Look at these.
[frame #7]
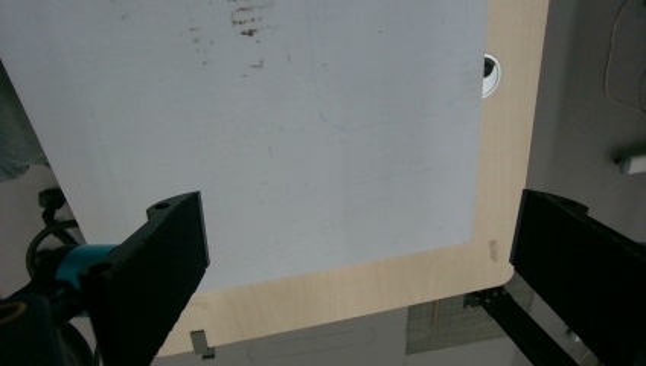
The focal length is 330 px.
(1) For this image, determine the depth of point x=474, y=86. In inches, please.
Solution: Its depth is about 15.7 inches.
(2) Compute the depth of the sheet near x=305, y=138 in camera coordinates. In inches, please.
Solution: 15.4 inches.
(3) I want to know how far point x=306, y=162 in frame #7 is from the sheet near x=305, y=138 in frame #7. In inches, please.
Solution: Estimated: 1.2 inches.
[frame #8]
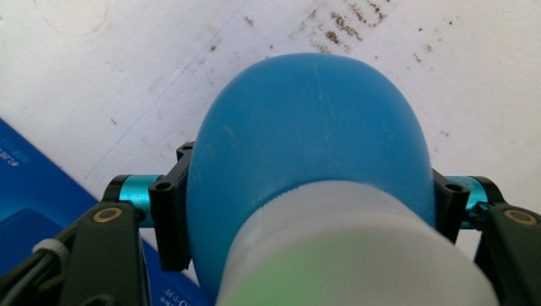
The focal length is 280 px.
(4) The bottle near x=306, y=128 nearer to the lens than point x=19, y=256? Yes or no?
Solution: Yes
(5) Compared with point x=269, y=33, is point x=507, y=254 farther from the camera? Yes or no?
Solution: No
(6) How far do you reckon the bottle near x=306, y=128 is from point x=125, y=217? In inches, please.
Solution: Roughly 2.4 inches in a straight line.
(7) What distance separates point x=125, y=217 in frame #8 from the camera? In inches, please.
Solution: 3.2 inches.
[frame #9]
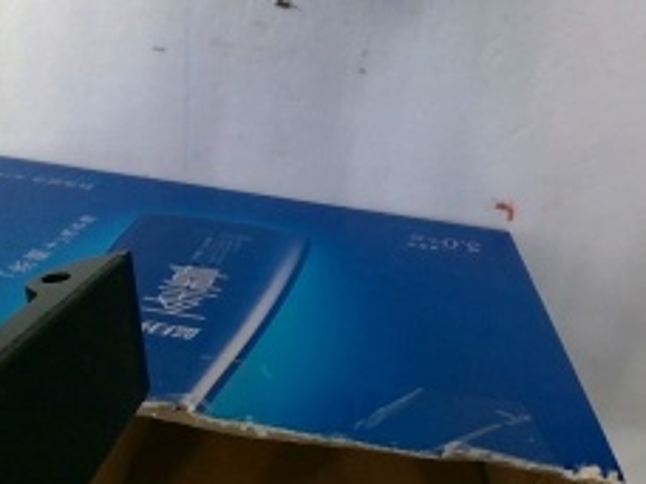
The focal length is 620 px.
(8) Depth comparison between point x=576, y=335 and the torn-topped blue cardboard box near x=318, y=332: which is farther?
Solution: Probably point x=576, y=335.
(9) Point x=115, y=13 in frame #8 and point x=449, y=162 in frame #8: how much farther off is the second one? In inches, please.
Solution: 1.3 inches.
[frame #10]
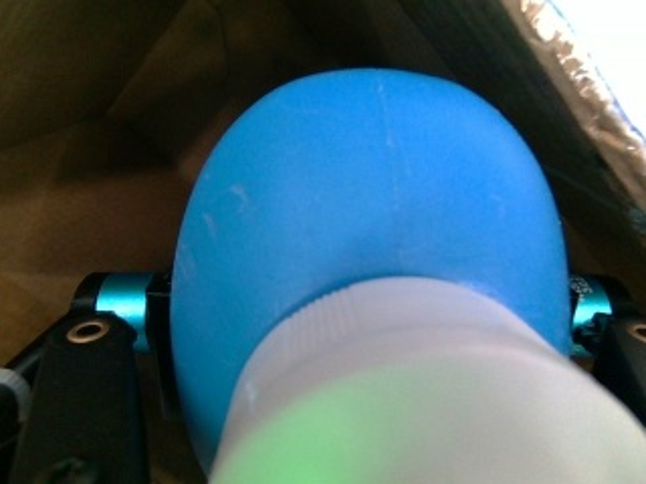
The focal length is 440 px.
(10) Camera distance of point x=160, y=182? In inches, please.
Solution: Roughly 7.1 inches from the viewpoint.
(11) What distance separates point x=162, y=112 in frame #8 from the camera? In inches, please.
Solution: The camera is 8.2 inches from point x=162, y=112 in frame #8.
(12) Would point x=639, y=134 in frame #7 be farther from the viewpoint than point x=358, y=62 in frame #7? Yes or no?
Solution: Yes
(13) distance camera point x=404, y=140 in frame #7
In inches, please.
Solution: The depth is 16.2 inches.
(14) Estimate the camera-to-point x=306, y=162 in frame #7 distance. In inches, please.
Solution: It's 15.8 inches away.
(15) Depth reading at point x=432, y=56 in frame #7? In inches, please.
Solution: 14.9 inches from the camera.
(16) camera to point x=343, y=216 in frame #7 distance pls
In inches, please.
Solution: About 17.2 inches from the camera.
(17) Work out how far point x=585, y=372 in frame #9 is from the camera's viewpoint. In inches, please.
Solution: Point x=585, y=372 in frame #9 sits about 12.4 inches away.
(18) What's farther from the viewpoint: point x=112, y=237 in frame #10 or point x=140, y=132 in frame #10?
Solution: Looks like point x=140, y=132 in frame #10.
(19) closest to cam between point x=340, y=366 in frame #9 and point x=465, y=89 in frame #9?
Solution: It looks like point x=340, y=366 in frame #9 is nearer.
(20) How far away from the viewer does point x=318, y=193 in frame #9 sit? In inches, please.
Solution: Maybe 11.5 inches.
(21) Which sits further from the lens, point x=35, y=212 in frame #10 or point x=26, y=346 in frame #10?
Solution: Point x=35, y=212 in frame #10 is the farther one.
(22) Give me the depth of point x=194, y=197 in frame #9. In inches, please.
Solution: That's 10.9 inches.
